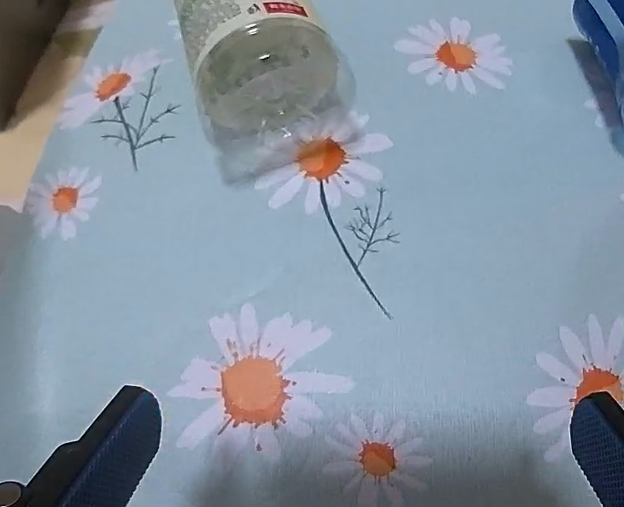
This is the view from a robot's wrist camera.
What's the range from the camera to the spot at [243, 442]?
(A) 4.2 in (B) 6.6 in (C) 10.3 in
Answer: B
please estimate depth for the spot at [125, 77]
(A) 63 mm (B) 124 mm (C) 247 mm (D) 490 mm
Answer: C
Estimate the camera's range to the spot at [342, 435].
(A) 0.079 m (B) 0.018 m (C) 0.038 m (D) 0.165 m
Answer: D
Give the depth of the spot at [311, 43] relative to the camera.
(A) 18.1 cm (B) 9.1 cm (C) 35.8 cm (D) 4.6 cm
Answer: A
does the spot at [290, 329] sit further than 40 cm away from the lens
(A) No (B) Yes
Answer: A
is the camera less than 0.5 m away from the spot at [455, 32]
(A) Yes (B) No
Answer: A
